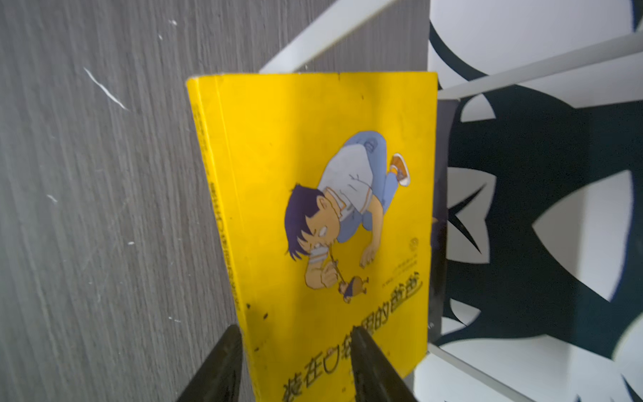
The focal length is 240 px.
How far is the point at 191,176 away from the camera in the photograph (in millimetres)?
156

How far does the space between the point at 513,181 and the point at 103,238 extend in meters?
0.40

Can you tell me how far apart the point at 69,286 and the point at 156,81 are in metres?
0.12

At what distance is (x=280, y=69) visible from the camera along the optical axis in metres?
0.12

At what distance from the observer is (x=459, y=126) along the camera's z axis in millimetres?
340

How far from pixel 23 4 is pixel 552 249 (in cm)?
45.8

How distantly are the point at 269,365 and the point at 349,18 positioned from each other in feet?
0.48

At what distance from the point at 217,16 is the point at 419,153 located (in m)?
0.16

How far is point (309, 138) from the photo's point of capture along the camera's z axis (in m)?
0.12

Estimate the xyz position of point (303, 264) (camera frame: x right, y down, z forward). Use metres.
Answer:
(-0.010, 0.031, 0.124)

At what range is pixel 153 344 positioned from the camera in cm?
15.2

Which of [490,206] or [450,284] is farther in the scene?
[450,284]

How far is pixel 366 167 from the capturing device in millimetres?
140

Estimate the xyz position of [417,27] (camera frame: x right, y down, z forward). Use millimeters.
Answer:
(113, -194, 300)

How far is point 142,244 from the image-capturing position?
142mm

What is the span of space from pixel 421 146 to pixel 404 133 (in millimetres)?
20

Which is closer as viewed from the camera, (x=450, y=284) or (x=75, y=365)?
(x=75, y=365)

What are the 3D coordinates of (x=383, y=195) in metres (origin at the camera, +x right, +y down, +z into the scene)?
(0.037, -0.003, 0.153)

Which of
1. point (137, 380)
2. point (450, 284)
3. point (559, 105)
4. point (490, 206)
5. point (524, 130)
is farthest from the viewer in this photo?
point (450, 284)

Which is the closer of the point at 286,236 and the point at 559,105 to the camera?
the point at 286,236

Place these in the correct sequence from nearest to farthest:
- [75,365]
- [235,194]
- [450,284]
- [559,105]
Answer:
1. [235,194]
2. [75,365]
3. [559,105]
4. [450,284]

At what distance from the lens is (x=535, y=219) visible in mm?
297

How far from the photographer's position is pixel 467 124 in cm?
33.3
